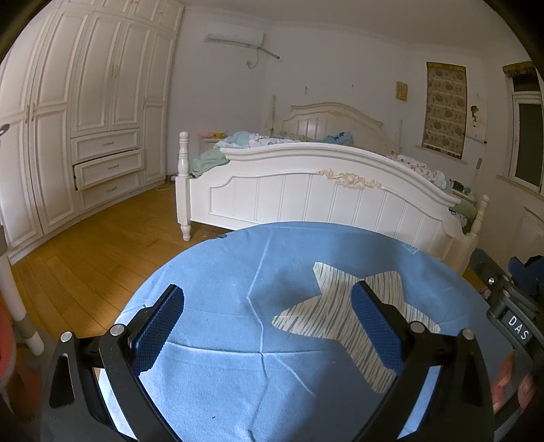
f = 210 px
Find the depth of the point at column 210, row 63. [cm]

Roughly 207 cm from the viewpoint.

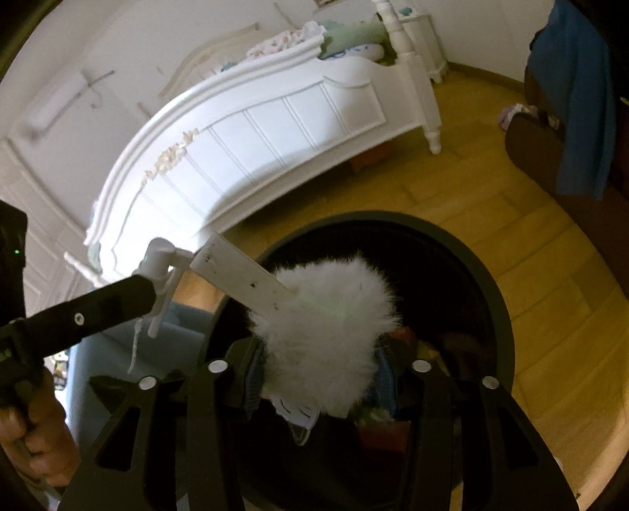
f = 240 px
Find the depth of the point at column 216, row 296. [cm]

Roughly 105 cm from the viewpoint.

